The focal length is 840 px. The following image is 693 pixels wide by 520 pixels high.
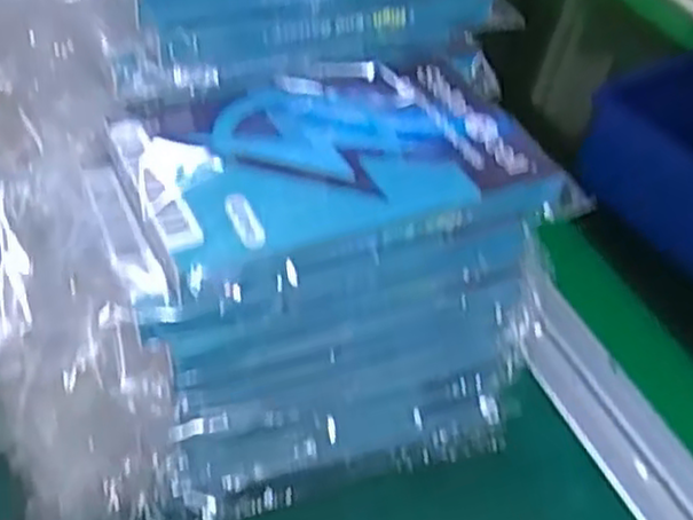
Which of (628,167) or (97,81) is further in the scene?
(628,167)

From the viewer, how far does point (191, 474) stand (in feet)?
0.969

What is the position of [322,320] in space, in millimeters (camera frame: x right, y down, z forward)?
(-8, 19, 267)

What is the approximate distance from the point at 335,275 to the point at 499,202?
2.31 inches

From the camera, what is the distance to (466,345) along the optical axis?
31.4cm

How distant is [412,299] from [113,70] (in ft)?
0.407

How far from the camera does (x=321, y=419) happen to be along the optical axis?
307mm

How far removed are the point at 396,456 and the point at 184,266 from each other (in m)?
0.147

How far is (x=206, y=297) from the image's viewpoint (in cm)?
23.2

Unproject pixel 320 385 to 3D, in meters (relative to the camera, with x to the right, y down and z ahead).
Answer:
(-0.009, 0.043, 0.290)

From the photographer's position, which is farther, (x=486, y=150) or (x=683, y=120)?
(x=683, y=120)

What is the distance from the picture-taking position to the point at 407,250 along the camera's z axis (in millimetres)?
266

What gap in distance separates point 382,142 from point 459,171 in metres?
0.028

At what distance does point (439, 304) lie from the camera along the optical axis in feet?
0.954

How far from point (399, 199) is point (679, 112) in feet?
1.006

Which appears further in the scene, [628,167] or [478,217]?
[628,167]

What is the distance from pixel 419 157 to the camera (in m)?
0.277

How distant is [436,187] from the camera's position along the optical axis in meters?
0.268

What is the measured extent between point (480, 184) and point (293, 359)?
0.082m

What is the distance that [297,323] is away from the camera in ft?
0.850

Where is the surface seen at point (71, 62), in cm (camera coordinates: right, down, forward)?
(-8.9, -6.4, 26.8)
